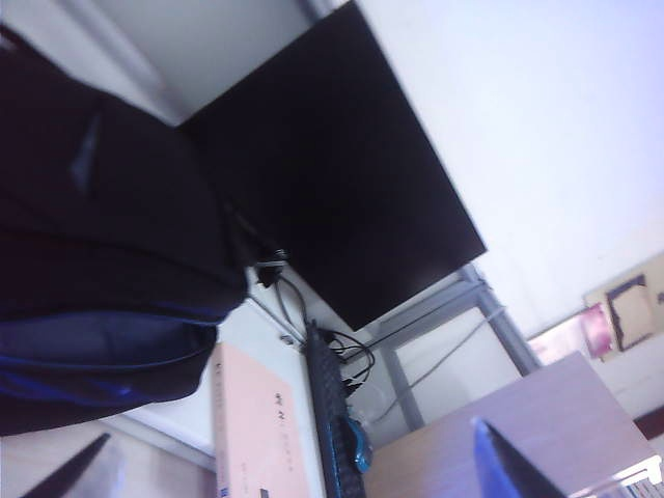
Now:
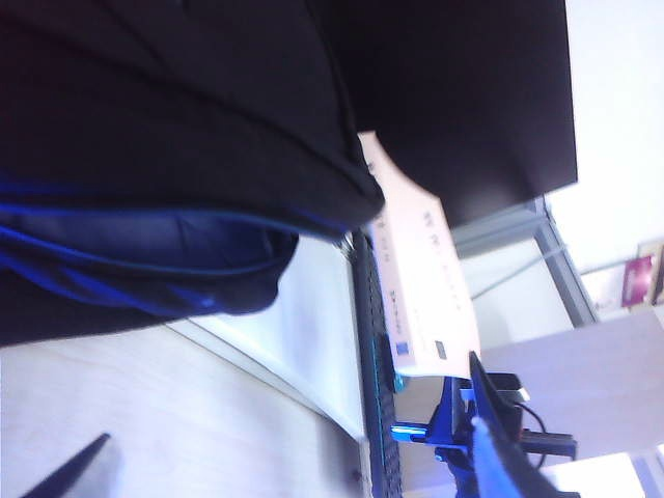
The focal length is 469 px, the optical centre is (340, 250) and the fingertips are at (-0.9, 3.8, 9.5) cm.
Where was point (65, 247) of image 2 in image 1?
[3, 355]
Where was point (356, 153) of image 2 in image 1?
[236, 258]
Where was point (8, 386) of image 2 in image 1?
out of view
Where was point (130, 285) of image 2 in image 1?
[55, 380]
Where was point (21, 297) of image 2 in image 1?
out of view
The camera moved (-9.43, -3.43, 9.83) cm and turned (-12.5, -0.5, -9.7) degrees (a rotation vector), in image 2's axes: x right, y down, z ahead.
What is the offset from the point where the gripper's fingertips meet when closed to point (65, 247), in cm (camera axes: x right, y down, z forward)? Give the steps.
In image 1: (3, 355)
Lens distortion: small
Without the rotation = (3, 355) rotated by (12.5, 0.5, 9.7) degrees = (9, 195)
Disparity in x = 9 - 65 = -56 px
Pixels from centre = 9 - 340 = -331 px
Depth = (focal length · move right - pixels from centre · move ahead) / disparity = (469 · (-9.43) - (-331) · 9.83) / (-56) = (-4422.67 - (-3253.73)) / (-56) = -1168.94 / (-56) = 20.9 cm
Right of the camera ≈ -12.1 cm
Down from the camera ≈ -0.1 cm
Offset = (right, down, depth) - fingertips = (-12.1, -0.1, 20.9) - (-0.9, 3.8, 9.5) = (-11.2, -3.9, 11.4) cm
Between the fingers? no
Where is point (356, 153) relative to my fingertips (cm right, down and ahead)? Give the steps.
In image 1: (236, 258)
Lens distortion: small
Without the rotation = (236, 258) rotated by (12.5, 0.5, 9.7) degrees = (247, 137)
Disparity in x = 247 - 356 = -109 px
Pixels from centre = 247 - 340 = -93 px
Depth = (focal length · move right - pixels from centre · move ahead) / disparity = (469 · (-9.43) - (-93) · 9.83) / (-109) = (-4422.67 - (-914.19)) / (-109) = -3508.48 / (-109) = 32.2 cm
Right of the camera = (x - centre x) · depth / focal length = (356 - 340) · 32.2 / 469 = 1.1 cm
Down from the camera = (y - centre y) · depth / focal length = (153 - 250) · 32.2 / 469 = -6.7 cm
Offset = (right, down, depth) - fingertips = (1.1, -6.7, 32.2) - (-0.9, 3.8, 9.5) = (2.0, -10.5, 22.7) cm
Between the fingers? no
